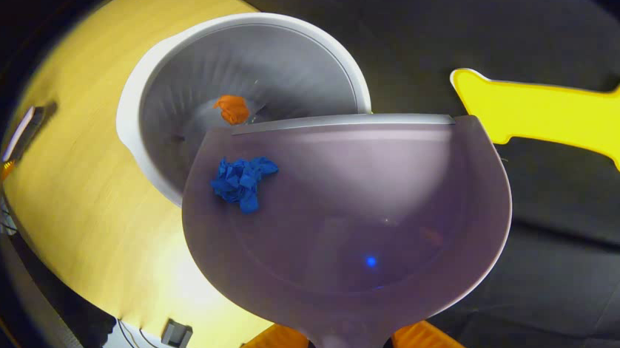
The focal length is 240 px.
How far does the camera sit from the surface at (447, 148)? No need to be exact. ~151 mm
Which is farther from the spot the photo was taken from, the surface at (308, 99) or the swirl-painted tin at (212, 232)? not in frame
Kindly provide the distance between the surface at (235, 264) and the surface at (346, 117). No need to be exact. ~138 mm
